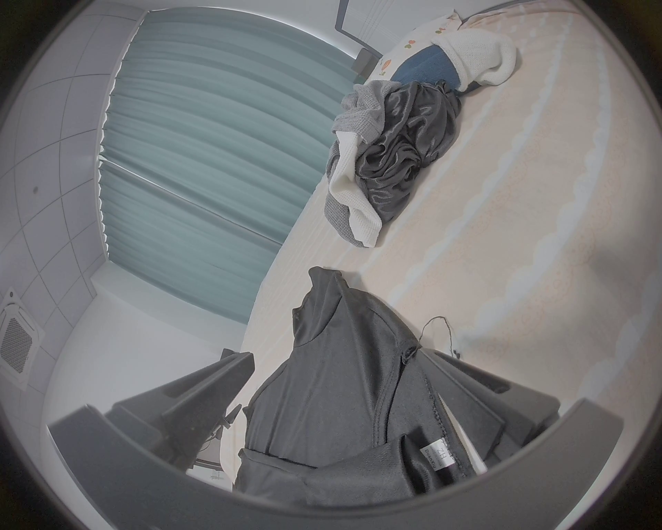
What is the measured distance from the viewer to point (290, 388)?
277 millimetres

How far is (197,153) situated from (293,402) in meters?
1.876

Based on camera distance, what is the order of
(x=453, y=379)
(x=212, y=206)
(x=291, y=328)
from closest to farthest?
(x=453, y=379) < (x=291, y=328) < (x=212, y=206)

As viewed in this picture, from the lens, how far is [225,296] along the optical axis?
7.259 feet

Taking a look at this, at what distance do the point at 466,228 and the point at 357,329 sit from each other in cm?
14.4

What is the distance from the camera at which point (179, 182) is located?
1.285 m

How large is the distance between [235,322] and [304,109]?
2837 millimetres

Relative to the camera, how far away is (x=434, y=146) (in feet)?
0.611

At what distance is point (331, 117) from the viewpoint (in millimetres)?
1132

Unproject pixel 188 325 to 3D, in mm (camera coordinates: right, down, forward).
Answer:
(-1991, 849, 2021)

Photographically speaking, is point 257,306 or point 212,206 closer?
point 257,306

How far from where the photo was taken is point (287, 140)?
1226 millimetres

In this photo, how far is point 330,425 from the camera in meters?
0.165

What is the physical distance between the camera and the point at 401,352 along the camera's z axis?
13.2 centimetres

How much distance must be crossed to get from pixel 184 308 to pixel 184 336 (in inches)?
16.71

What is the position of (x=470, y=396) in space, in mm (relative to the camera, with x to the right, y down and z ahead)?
(50, 47, 44)

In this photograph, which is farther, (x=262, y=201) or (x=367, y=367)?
(x=262, y=201)

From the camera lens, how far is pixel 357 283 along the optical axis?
0.834 feet

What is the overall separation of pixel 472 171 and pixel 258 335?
0.878 meters

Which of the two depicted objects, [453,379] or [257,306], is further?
[257,306]

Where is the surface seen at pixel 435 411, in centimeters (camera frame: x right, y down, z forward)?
(7.2, 10.1, 9.0)

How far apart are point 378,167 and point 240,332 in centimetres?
294.4

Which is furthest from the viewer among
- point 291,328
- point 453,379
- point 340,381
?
point 291,328
